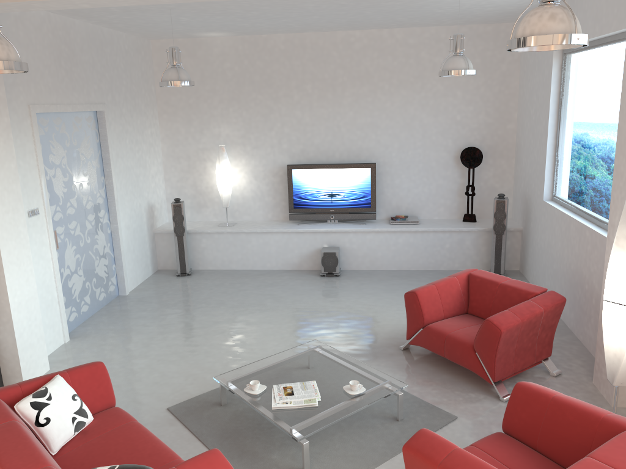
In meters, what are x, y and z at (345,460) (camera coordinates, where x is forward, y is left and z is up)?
(3.84, -0.23, -1.60)

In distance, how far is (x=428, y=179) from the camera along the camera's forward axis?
837 centimetres

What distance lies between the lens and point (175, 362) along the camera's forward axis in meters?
5.42

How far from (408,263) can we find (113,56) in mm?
5009

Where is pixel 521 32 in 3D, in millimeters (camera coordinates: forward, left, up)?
(2666, -1024, 997)

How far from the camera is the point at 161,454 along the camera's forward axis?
3349mm

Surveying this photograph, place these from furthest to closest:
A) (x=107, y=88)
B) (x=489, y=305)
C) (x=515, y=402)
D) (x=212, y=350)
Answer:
(x=107, y=88) > (x=212, y=350) > (x=489, y=305) > (x=515, y=402)

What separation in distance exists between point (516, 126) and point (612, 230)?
4.04 m

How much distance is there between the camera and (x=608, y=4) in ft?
16.0

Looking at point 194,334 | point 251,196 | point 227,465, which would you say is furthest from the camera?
point 251,196

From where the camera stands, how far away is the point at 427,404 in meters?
4.51

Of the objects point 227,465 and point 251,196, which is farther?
point 251,196

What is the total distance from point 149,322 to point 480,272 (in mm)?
3822

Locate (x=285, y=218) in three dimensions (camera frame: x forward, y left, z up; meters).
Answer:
(8.77, 0.44, 0.26)

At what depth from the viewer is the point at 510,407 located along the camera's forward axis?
11.4 ft

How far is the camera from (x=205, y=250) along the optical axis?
840cm

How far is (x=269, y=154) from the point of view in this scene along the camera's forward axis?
336 inches

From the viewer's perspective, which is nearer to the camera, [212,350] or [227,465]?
[227,465]

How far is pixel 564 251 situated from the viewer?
6.05 meters

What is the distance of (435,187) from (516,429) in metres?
5.39

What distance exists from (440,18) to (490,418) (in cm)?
508

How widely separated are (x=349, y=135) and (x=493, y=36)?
2481 mm

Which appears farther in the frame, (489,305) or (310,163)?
(310,163)
